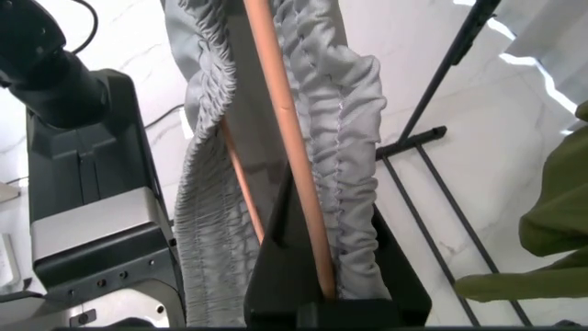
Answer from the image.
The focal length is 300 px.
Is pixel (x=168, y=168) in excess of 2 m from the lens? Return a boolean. False
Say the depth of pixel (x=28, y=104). 0.369 m.
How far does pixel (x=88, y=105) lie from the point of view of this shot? 0.399 m.
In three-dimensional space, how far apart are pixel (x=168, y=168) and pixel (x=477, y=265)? 1.124 m.
